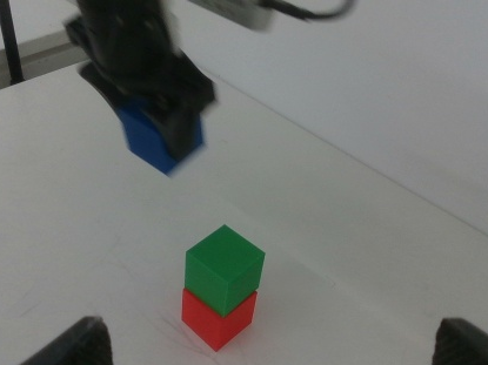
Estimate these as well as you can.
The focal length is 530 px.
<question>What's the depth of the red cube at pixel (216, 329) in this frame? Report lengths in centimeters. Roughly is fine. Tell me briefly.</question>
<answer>Roughly 50cm.</answer>
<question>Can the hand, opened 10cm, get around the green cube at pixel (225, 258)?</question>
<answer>Yes</answer>
